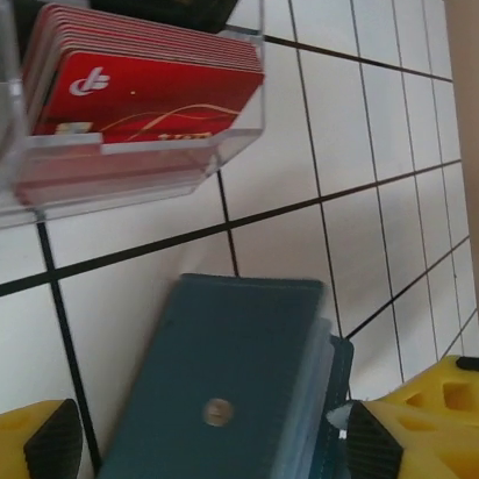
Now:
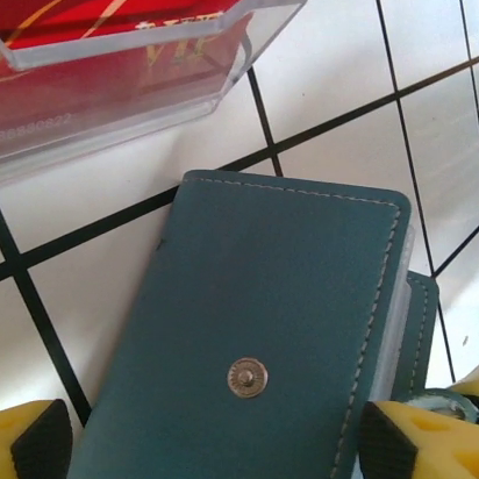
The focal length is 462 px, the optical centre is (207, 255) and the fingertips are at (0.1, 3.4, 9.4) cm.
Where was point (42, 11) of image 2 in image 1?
[114, 123]
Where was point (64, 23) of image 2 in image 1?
[121, 130]
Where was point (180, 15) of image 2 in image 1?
[184, 133]
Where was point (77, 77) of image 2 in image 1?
[119, 160]
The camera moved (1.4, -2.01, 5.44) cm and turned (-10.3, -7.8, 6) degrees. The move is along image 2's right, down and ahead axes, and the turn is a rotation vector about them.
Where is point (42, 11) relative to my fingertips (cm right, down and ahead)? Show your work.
Match in image 1: (114, 123)
Lens distortion: small
Corrected for the turn = (114, 123) rotated by (10.3, 7.8, -6) degrees = (156, 39)
Disparity in x = 156 - 42 = 114 px
Pixels from centre = 156 - 207 = -51 px
Depth = (focal length · move right - pixels from centre · move ahead) / disparity = (462 · 1.4 - (-51) · 5.44) / 114 = (646.8 - (-277.44)) / 114 = 924.24 / 114 = 8.1 cm
Right of the camera = (x - centre x) · depth / focal length = (42 - 207) · 8.1 / 462 = -2.9 cm
Down from the camera = (y - centre y) · depth / focal length = (11 - 255) · 8.1 / 462 = -4.3 cm
Offset = (right, down, depth) - fingertips = (-2.9, -4.3, 8.1) - (0.1, 3.4, 9.4) = (-3.0, -7.7, -1.3) cm
Between the fingers? no
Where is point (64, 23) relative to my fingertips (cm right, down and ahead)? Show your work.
Match in image 1: (121, 130)
Lens distortion: small
Corrected for the turn = (121, 130) rotated by (10.3, 7.8, -6) degrees = (164, 46)
Disparity in x = 164 - 64 = 100 px
Pixels from centre = 164 - 207 = -43 px
Depth = (focal length · move right - pixels from centre · move ahead) / disparity = (462 · 1.4 - (-43) · 5.44) / 100 = (646.8 - (-233.92)) / 100 = 880.72 / 100 = 8.8 cm
Right of the camera = (x - centre x) · depth / focal length = (64 - 207) · 8.8 / 462 = -2.7 cm
Down from the camera = (y - centre y) · depth / focal length = (23 - 255) · 8.8 / 462 = -4.4 cm
Offset = (right, down, depth) - fingertips = (-2.7, -4.4, 8.8) - (0.1, 3.4, 9.4) = (-2.8, -7.8, -0.6) cm
Between the fingers? no
